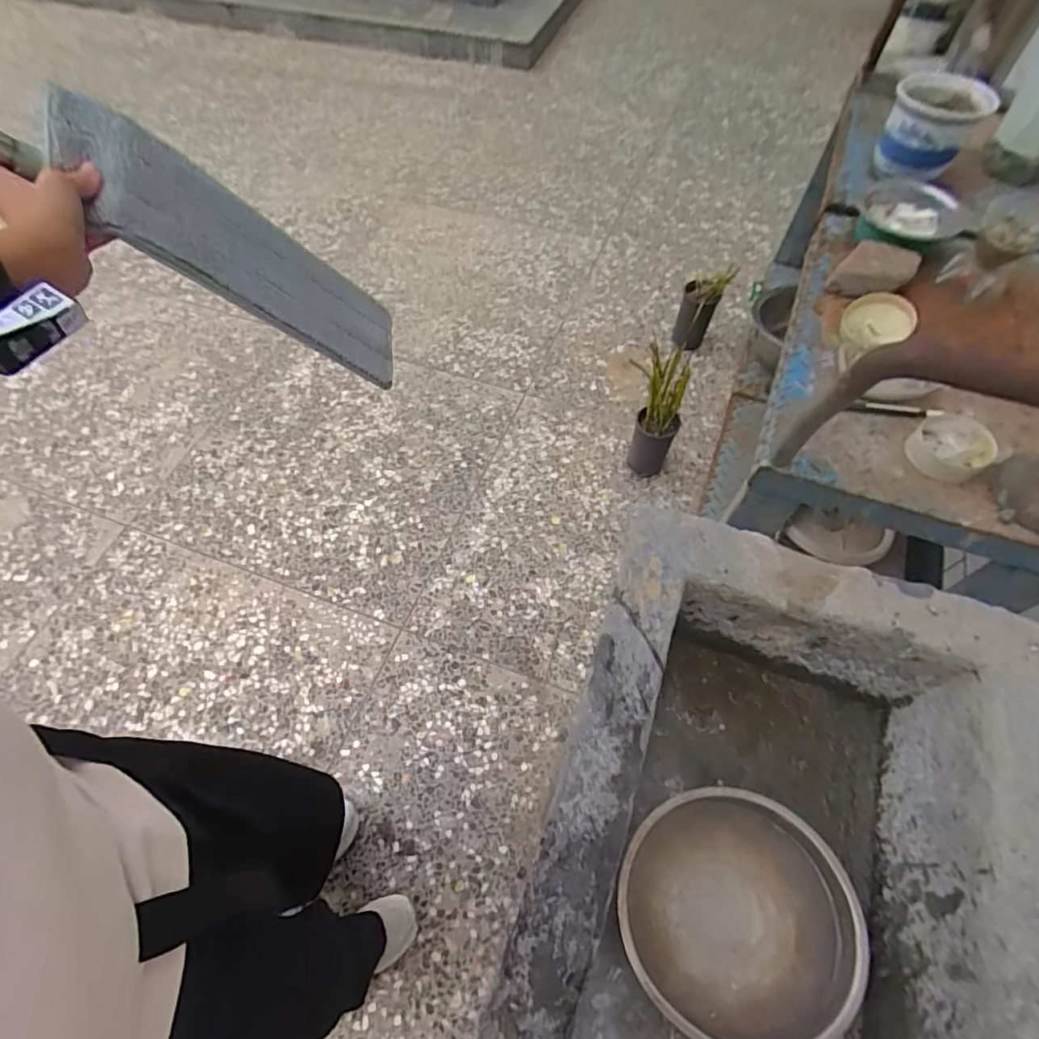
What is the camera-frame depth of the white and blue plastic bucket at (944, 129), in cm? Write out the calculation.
Edges: (887, 114), (997, 114)
True size parallel to the image plane ≈ 19.5 cm
Size in the image = 997 - 887 = 110 px
Focal length ≈ 550 px
Distance from the camera = focal length · true size / size in the image = 550 · 19.5 / 110 = 97.5 cm
